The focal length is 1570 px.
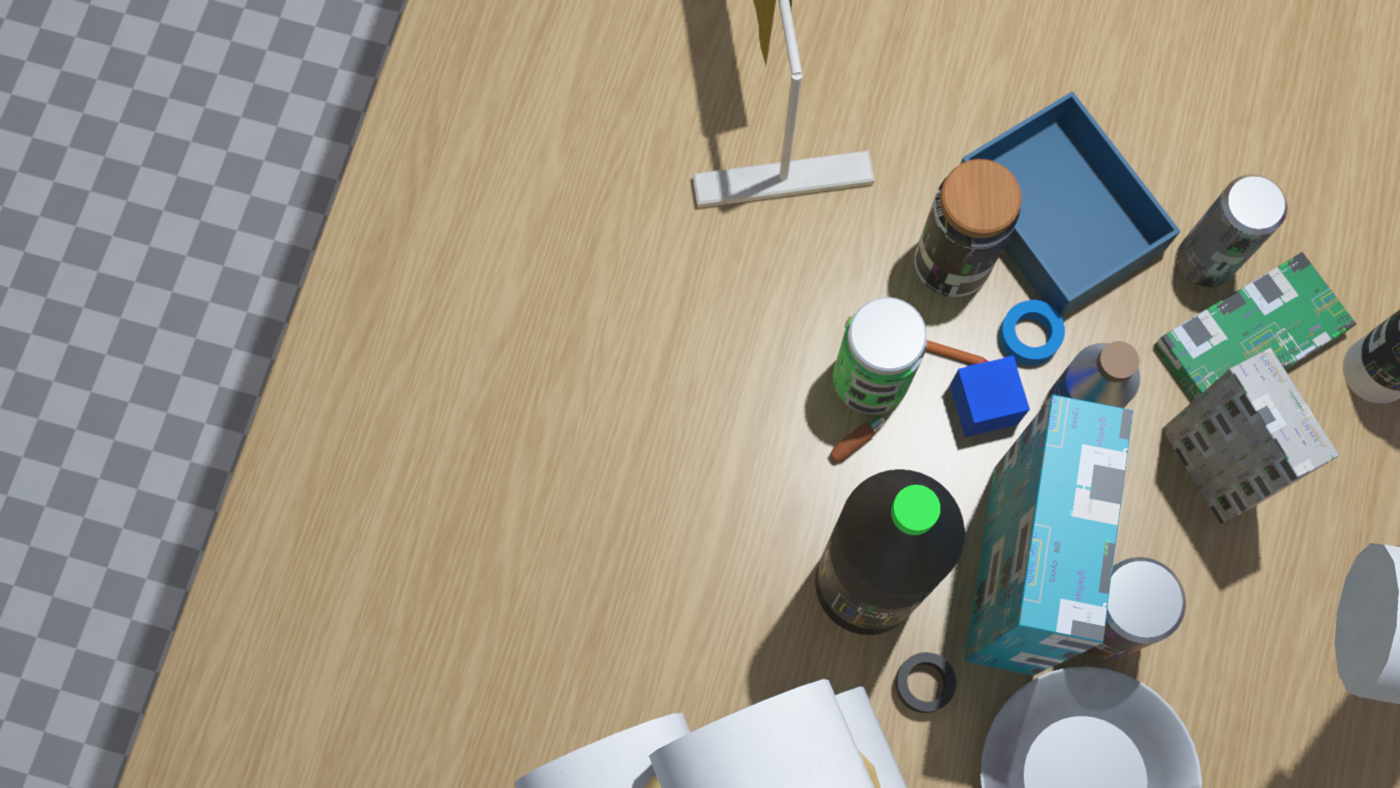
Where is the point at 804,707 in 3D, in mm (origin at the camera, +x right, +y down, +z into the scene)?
(55, 165, 826)

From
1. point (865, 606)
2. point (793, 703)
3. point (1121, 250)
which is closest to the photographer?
point (793, 703)

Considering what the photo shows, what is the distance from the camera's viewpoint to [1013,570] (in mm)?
1146

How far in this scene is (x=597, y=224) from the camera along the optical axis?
1.408 m

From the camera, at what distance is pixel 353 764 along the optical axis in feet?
4.200

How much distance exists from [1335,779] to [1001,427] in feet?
1.280

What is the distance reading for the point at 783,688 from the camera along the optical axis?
4.256 feet

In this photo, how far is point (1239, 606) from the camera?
1316 mm

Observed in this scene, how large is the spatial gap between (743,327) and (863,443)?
0.485 feet

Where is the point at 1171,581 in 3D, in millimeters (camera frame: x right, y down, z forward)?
(359, 143, 1199)

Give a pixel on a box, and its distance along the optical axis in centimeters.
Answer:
(1248,436), 120.7 centimeters

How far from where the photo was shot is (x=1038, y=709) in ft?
4.204

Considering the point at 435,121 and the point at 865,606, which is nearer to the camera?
the point at 865,606

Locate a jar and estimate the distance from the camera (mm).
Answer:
(879, 355), 1241 mm

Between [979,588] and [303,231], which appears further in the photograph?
[303,231]

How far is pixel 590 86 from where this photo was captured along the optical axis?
144.5 centimetres

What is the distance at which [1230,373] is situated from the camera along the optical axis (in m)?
1.187

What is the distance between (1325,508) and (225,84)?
1.599 metres

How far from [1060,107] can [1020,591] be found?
50.3 centimetres
